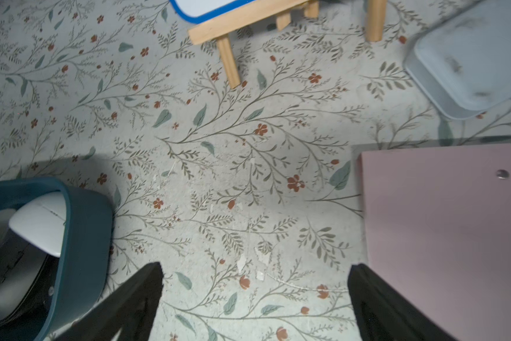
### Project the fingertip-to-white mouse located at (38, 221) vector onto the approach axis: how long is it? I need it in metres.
0.111 m.

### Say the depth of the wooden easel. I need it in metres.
0.184 m.

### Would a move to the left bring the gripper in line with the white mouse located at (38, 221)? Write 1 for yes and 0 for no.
1

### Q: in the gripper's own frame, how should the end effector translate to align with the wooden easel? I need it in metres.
Right 0.018 m, up 0.130 m.

